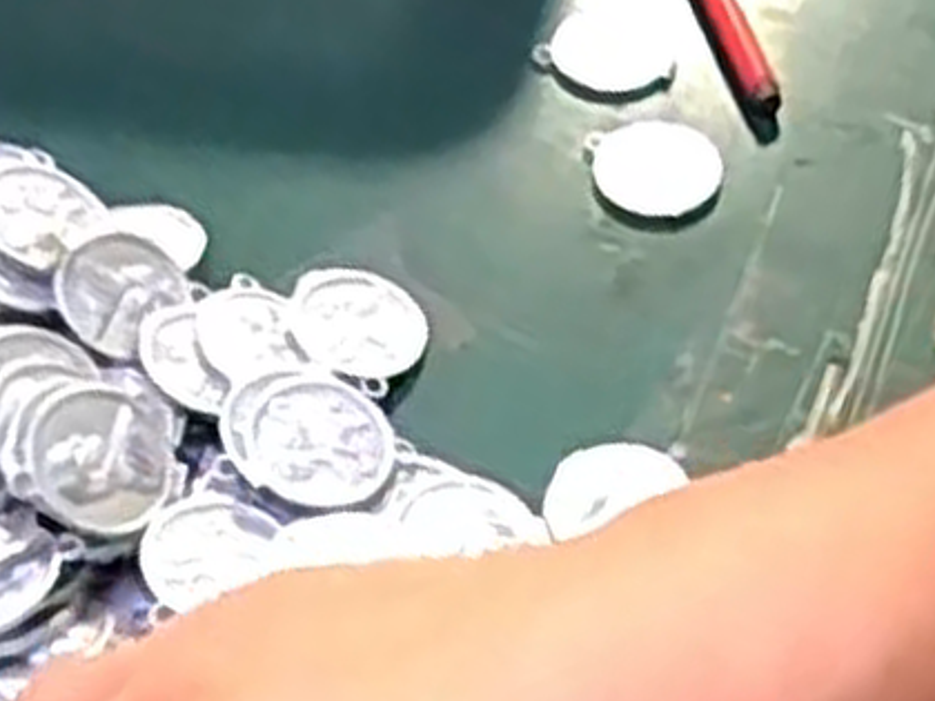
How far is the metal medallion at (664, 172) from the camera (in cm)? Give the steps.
Endpoints: (587, 170), (725, 170)
Real span ≈ 3.3 cm
Span in pixels = 725 - 587 = 138 px
Focal length ≈ 1770 px
Distance from the camera = focal length × real span / span in pixels = 1770 × 3.3 / 138 = 42.3 cm
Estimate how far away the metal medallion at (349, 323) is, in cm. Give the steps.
Endpoints: (289, 291), (423, 360)
Real span ≈ 3.2 cm
Span in pixels = √((423 - 289)² + (360 - 291)²) = 151 px
Distance from the camera = focal length × real span / span in pixels = 1770 × 3.2 / 151 = 37.5 cm
